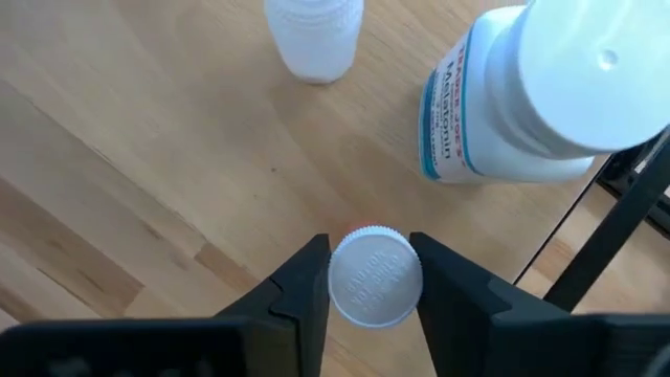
the white melatonin bottle at (529, 100) left or right of hand = Right
Wrist-cam up/down from the gripper's centerline toward the white melatonin bottle at (529, 100) = Up
finger-to-white ribbed cap at (374, 278) gap = 2cm
